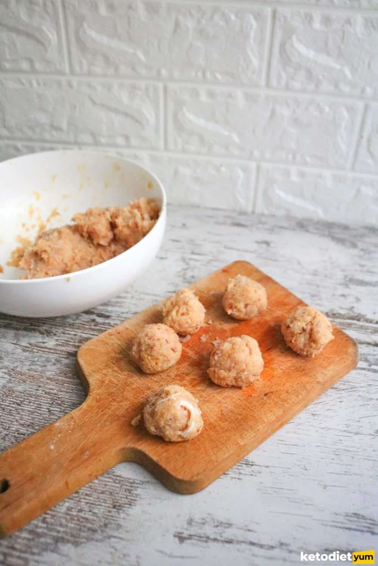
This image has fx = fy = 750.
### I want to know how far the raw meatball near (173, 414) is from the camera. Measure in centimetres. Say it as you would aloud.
forty-nine centimetres

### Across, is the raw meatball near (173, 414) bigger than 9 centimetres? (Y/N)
N

